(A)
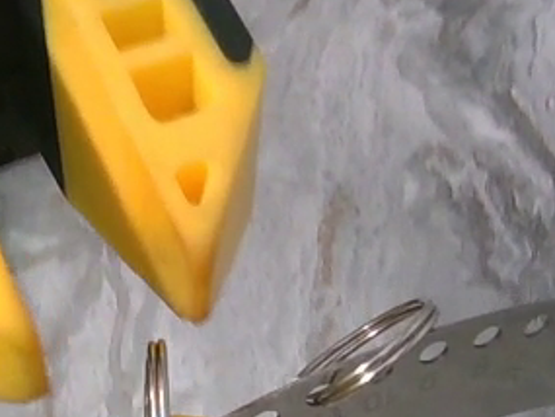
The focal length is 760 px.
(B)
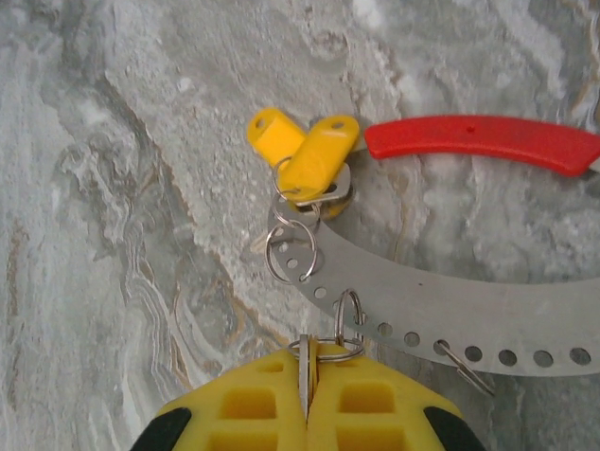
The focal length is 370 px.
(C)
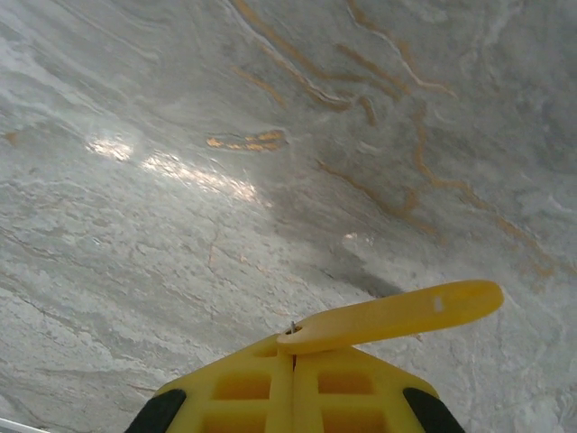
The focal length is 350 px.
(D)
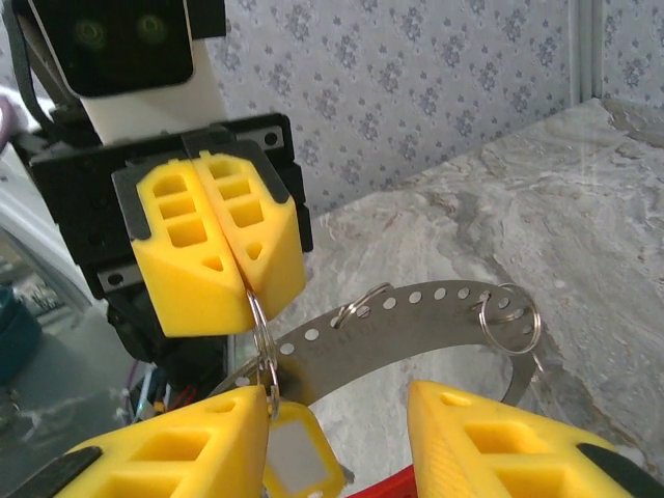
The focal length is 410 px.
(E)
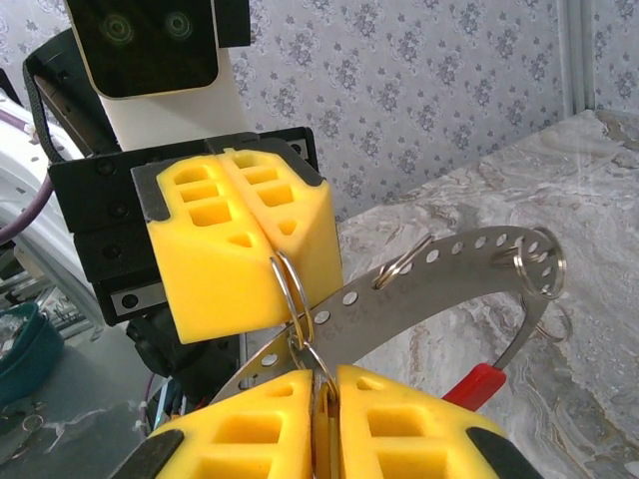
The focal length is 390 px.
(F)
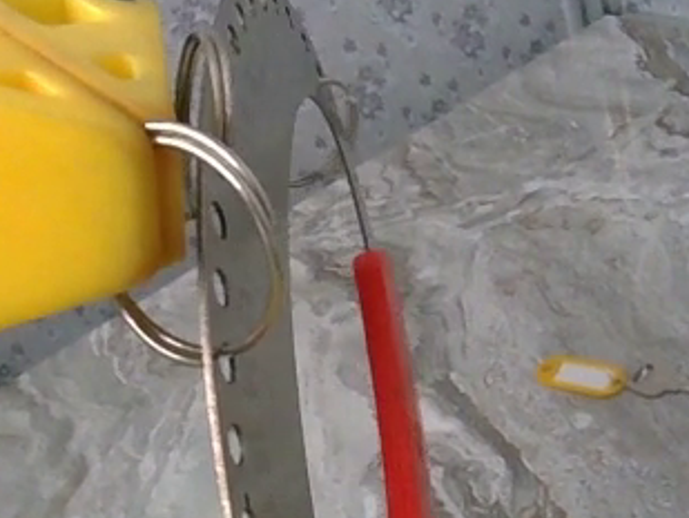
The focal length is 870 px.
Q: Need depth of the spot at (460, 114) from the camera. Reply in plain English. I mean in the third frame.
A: 3.7 in.
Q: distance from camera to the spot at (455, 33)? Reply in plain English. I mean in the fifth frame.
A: Estimated at 26.3 in.
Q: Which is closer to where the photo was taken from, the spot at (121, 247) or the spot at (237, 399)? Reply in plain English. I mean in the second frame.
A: the spot at (237, 399)
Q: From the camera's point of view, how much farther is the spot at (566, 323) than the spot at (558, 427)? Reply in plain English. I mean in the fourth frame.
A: The spot at (566, 323) is 12.1 in farther back.
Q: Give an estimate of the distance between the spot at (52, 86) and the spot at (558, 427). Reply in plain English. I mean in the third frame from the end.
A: 10.7 in
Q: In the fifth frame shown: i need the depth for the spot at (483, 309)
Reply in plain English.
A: Roughly 17.0 in.
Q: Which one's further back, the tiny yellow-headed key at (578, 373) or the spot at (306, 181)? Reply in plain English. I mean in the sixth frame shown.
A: The spot at (306, 181) is further away.
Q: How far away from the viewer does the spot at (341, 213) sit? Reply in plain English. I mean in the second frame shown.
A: The spot at (341, 213) sits about 6.1 in away.
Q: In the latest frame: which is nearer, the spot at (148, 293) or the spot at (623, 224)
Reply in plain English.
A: The spot at (623, 224) is closer.
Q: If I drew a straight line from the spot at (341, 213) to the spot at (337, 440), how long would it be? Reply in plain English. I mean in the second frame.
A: It's about 4.2 in.
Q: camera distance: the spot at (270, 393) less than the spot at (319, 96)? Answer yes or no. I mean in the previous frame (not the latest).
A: yes
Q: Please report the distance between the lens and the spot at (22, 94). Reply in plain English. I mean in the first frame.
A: It's roughly 6.1 in from the lens.
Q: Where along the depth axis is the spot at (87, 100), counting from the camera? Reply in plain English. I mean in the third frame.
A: Its depth is about 4.1 in.
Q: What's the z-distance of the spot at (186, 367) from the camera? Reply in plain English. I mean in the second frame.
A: Approximately 6.4 in.
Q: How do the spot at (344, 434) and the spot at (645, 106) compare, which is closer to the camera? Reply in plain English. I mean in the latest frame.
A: Should be the spot at (344, 434).
